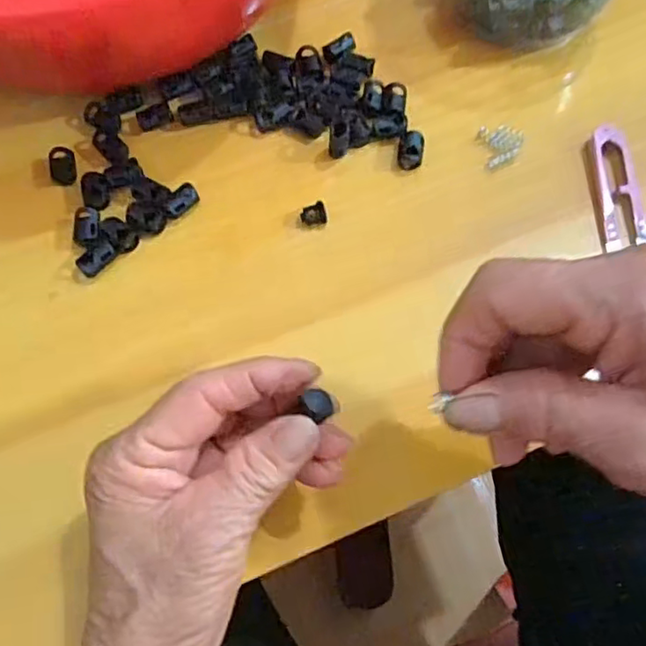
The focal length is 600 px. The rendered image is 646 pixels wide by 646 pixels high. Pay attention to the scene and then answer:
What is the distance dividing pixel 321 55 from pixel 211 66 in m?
0.066

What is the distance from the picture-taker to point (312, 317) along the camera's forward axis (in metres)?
0.318

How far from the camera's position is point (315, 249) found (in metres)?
0.323

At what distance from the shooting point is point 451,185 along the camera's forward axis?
335 millimetres

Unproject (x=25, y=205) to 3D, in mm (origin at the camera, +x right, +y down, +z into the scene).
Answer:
(-165, -65, 334)

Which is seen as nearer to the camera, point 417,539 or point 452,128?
point 452,128

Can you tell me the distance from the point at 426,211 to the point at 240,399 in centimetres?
16.3

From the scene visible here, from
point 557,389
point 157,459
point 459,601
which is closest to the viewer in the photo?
point 557,389

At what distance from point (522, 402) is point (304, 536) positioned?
0.415 feet

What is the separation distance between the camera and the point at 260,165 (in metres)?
0.342

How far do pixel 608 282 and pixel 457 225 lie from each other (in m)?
0.161

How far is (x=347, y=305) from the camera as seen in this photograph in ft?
1.042

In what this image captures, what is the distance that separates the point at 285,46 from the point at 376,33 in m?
0.058

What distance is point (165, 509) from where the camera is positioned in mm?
211

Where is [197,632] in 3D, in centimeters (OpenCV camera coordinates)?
(-4.2, 10.4, 20.3)

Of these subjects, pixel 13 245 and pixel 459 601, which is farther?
pixel 459 601

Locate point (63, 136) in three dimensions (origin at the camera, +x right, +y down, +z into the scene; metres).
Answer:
(-0.149, -0.107, 0.347)

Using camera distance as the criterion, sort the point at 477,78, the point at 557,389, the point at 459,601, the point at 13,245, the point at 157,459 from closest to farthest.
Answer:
1. the point at 557,389
2. the point at 157,459
3. the point at 13,245
4. the point at 477,78
5. the point at 459,601

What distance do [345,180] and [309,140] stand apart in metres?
0.034

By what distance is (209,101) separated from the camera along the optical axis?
353mm

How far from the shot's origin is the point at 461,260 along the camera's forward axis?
0.317 m

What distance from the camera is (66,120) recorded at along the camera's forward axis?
35.2 cm

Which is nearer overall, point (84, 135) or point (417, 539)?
point (84, 135)
